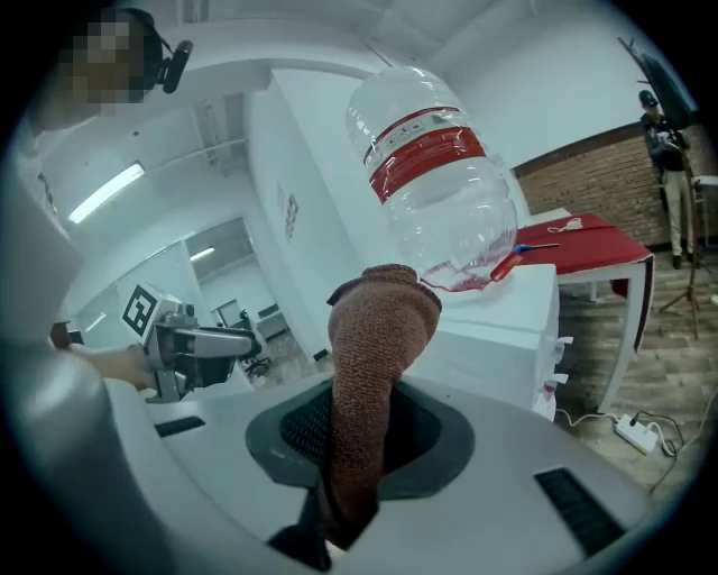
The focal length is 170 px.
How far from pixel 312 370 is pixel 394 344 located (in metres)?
2.363

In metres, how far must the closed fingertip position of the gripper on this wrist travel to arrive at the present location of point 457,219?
0.237

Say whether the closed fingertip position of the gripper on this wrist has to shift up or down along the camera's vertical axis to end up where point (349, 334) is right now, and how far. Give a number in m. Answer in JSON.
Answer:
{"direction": "up", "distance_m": 0.034}

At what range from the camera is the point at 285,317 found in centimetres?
213.9

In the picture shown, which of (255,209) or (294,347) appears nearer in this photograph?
(255,209)

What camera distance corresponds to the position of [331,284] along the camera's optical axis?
881 mm

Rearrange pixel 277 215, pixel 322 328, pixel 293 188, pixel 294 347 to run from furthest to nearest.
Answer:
pixel 294 347 > pixel 322 328 > pixel 277 215 > pixel 293 188

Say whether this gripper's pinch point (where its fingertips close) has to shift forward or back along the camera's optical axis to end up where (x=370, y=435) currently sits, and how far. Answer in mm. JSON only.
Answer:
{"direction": "back", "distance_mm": 43}

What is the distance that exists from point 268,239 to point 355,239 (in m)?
2.080

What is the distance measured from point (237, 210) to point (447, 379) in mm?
2792

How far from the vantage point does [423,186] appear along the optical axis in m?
0.215

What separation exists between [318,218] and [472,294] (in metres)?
0.638

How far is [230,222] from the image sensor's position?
1.898m

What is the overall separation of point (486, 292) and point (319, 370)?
218.6 cm

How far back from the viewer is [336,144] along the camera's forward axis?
373 millimetres

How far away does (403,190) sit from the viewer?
0.235 m

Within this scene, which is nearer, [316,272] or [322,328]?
[316,272]

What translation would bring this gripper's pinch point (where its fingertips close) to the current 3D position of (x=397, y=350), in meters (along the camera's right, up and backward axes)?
(0.022, 0.026, 0.034)

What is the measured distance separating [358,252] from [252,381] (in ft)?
9.114

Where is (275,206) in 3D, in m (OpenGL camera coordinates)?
(-0.744, 0.719, -1.247)

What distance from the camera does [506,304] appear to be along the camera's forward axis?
0.209 meters

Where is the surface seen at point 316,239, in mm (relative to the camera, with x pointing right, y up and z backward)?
(-224, 246, -777)

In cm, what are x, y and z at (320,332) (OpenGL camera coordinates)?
(-53.9, -52.3, -204.1)

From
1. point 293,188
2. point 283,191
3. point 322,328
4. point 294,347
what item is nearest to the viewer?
point 293,188

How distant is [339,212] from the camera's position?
1.696 feet

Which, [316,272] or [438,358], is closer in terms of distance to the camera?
[438,358]

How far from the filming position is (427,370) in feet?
1.070
